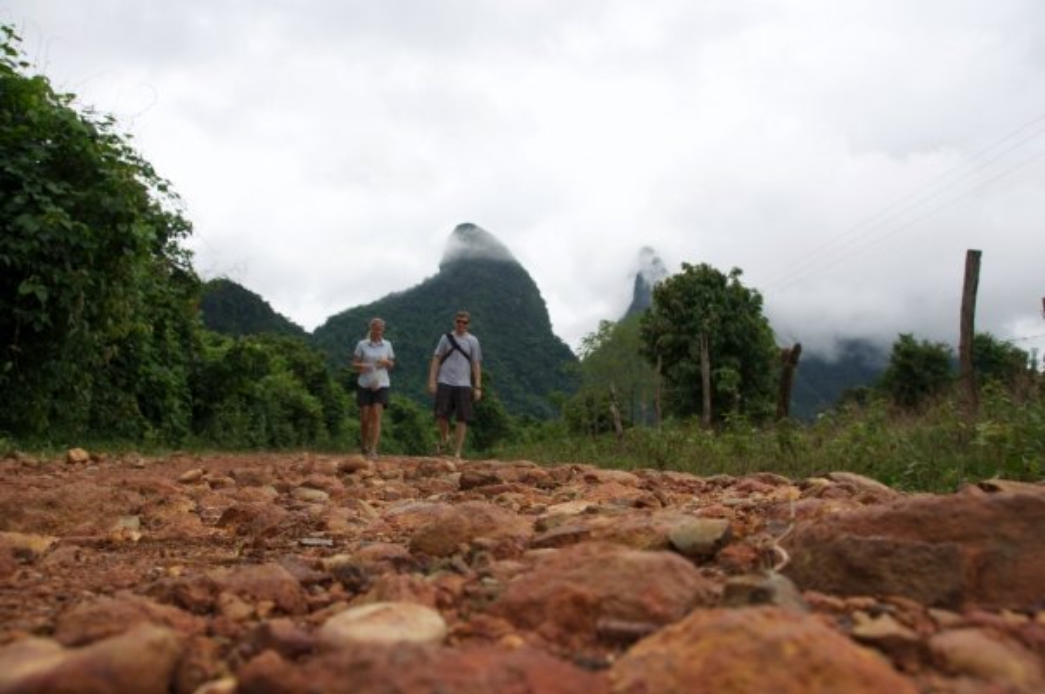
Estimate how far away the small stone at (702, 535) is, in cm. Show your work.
Endpoints: (666, 532), (728, 536)
Physical size ≈ 14.5 cm
Size in the image = √((728 - 666)² + (536 - 532)²) = 62 px
Focal length ≈ 820 px
Depth = focal length × physical size / size in the image = 820 × 14.5 / 62 = 191.8 cm
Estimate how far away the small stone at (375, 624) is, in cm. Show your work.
Endpoints: (318, 630), (447, 630)
Physical size ≈ 21.3 cm
Size in the image = 447 - 318 = 129 px
Depth = focal length × physical size / size in the image = 820 × 21.3 / 129 = 135.4 cm
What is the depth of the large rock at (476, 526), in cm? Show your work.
Endpoints: (409, 545), (529, 521)
Physical size ≈ 33.6 cm
Size in the image = √((529 - 409)² + (545 - 521)²) = 122 px
Depth = focal length × physical size / size in the image = 820 × 33.6 / 122 = 225.8 cm
